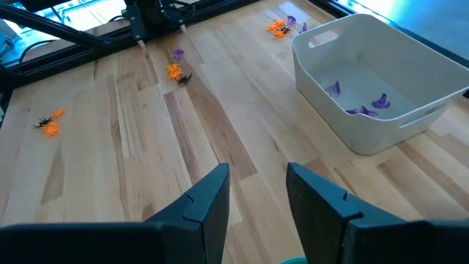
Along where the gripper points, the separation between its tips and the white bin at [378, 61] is thirty centimetres.
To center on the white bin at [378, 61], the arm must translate right.
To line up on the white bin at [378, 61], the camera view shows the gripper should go up.
